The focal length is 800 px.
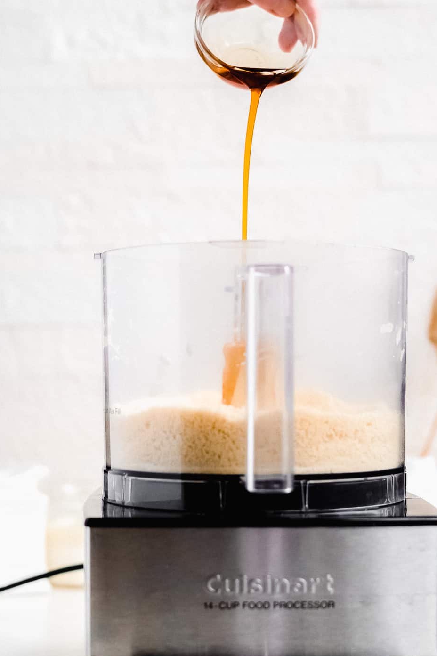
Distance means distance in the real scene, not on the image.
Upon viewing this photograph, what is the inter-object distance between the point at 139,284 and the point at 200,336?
6cm

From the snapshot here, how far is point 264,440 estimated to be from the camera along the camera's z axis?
1.49 ft

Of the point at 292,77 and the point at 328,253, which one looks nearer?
the point at 328,253

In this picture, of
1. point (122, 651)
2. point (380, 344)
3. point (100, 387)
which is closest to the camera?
point (122, 651)

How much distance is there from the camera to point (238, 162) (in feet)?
3.30

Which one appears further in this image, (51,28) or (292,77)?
(51,28)

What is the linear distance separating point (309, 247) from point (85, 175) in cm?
55

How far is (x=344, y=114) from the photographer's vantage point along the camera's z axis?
3.31ft

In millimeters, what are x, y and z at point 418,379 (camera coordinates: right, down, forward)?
(251, 65, 998)

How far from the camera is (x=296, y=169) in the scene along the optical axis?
1008mm

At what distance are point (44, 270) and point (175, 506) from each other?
569 millimetres

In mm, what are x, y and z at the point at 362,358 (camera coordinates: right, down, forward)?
(100, 21, 555)

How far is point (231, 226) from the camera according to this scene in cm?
100

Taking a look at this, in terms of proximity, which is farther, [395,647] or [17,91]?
[17,91]

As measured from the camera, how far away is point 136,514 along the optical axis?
0.49m

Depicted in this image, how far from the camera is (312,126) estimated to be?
101 centimetres

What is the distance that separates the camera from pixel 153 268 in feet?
1.79

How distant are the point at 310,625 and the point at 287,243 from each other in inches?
9.6

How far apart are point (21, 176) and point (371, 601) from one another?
734 millimetres

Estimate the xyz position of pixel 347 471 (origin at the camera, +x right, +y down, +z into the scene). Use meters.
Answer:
(0.08, 0.09, 0.52)

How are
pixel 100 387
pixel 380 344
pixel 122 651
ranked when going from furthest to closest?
1. pixel 100 387
2. pixel 380 344
3. pixel 122 651

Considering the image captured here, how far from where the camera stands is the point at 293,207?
3.30 ft

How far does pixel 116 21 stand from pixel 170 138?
16cm
